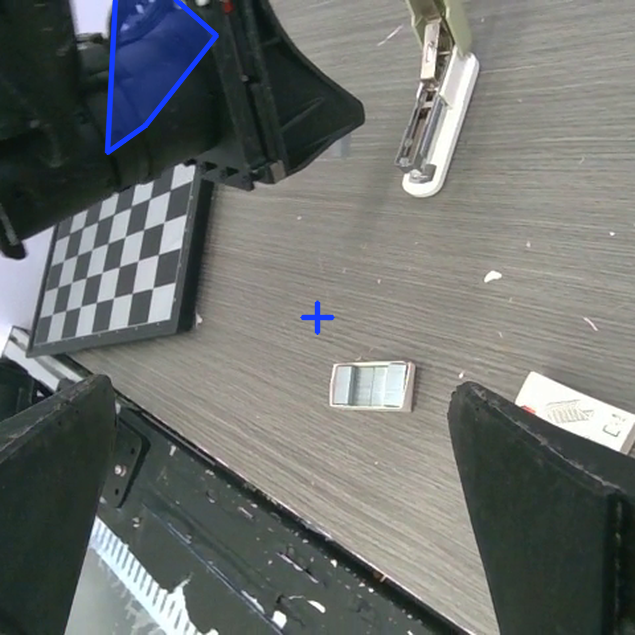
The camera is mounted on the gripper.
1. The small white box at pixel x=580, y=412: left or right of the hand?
right
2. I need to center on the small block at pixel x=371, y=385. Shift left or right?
right
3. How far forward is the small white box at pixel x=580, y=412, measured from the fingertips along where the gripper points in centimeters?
6.3cm
